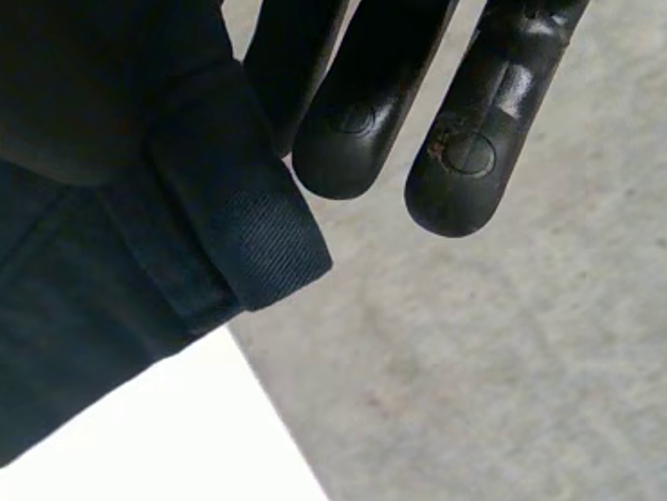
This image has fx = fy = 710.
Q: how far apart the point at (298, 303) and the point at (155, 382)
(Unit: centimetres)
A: 19.8 cm
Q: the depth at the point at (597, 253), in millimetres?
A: 748 mm
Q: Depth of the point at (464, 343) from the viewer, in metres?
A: 0.789 m
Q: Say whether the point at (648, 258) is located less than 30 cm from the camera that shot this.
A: no
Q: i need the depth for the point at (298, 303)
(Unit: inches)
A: 32.2 in
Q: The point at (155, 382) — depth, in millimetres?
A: 689 mm
